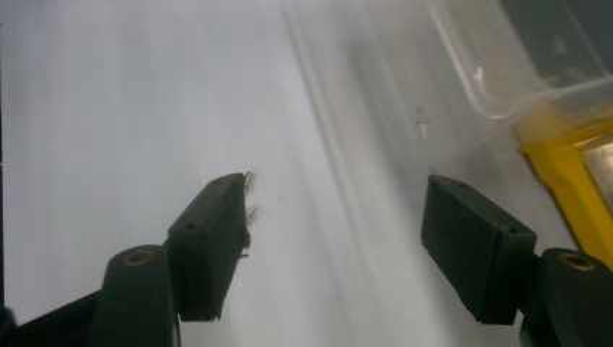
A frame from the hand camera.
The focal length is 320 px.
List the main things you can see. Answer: Dark gripper fingers, white surface, clear plastic container, yellow object, small metallic pieces
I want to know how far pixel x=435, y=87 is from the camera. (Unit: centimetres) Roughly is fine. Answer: Approx. 21 cm.
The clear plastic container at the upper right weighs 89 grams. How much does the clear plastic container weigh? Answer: The clear plastic container weighs 89 grams.
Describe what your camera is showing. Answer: Two dark gripper fingers are held open over a white surface with a few tiny metallic pieces on it, with a clear plastic container and something yellow at the right.
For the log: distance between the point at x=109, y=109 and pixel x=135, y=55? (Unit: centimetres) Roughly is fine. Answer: Approx. 4 cm.
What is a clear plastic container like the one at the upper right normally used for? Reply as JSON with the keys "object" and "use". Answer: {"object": "clear plastic container", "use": "storing or holding items"}
